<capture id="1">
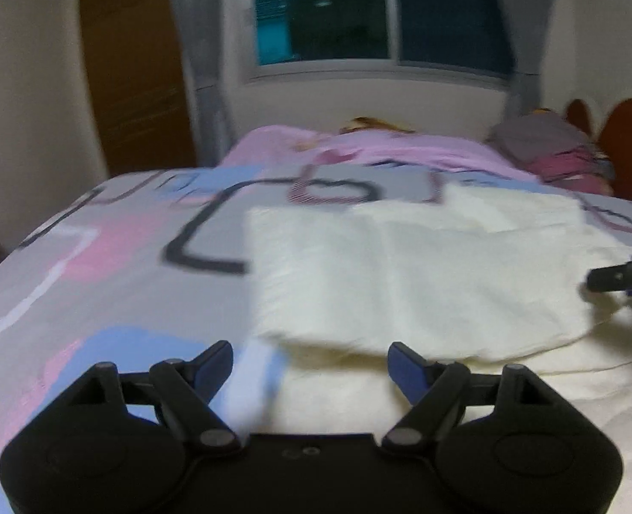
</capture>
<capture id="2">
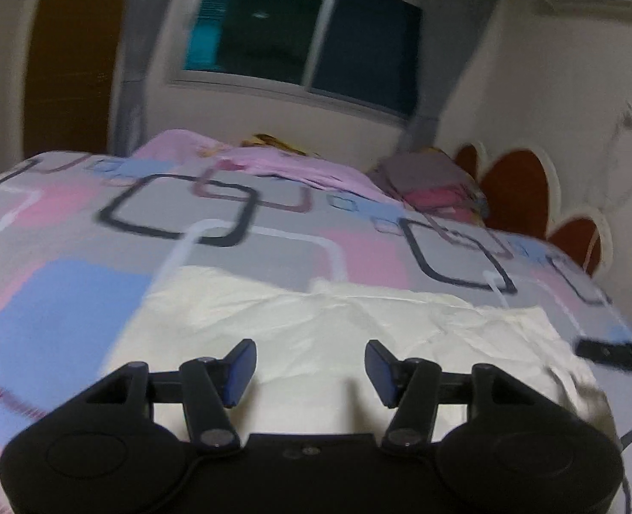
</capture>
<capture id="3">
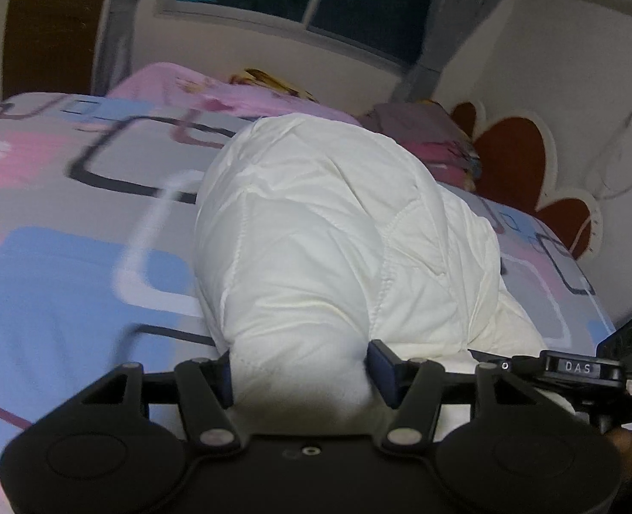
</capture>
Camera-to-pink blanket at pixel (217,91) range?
732 mm.
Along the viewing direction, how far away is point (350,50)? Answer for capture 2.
1715 mm.
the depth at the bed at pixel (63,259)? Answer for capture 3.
243 mm.
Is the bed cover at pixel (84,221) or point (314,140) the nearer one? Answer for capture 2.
The bed cover at pixel (84,221).
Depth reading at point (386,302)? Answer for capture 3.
153 mm.
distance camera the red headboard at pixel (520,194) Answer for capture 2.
1436 mm.
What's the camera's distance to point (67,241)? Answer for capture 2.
346 mm.
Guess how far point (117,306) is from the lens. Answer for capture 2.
292 mm.
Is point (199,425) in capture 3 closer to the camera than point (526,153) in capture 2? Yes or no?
Yes.
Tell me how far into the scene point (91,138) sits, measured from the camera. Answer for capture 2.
1598 mm.
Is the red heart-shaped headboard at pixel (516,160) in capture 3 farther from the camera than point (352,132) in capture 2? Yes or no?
No.
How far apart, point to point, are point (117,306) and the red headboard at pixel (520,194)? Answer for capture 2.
1785 mm.
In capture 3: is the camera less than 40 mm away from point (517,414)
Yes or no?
No.
